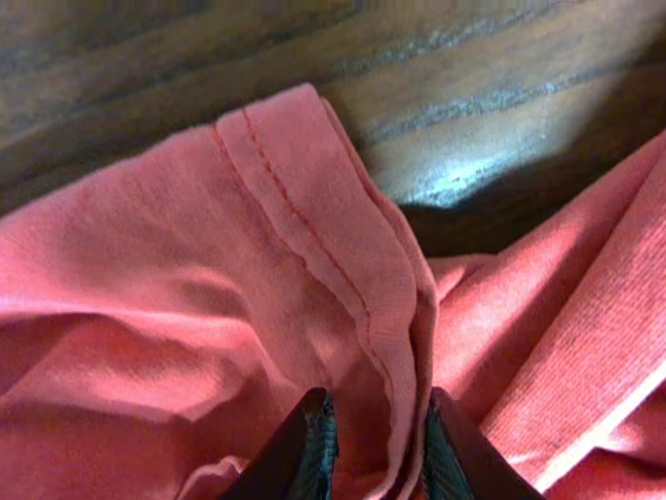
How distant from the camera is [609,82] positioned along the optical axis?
85mm

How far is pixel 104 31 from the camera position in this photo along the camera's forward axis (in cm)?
9.1

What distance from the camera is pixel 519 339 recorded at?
89 millimetres

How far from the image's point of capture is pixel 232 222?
0.297 feet

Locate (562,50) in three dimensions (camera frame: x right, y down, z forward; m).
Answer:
(0.045, -0.039, 0.084)

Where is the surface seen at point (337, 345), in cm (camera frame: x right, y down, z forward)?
(0.1, 2.0, 9.3)

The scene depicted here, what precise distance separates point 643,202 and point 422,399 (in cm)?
5.4

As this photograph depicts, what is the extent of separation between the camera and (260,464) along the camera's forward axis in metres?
0.063

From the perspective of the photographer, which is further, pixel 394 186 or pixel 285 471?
pixel 394 186

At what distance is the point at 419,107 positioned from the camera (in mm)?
92

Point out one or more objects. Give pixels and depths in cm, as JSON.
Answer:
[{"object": "red shirt", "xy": [332, 236], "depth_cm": 8.9}]

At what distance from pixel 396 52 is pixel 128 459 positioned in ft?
0.342

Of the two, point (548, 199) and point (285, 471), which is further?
point (548, 199)

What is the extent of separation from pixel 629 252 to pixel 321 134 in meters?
0.059

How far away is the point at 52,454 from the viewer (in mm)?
103

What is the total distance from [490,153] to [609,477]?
0.078 metres

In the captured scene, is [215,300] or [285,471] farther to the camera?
[215,300]

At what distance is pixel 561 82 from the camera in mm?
86
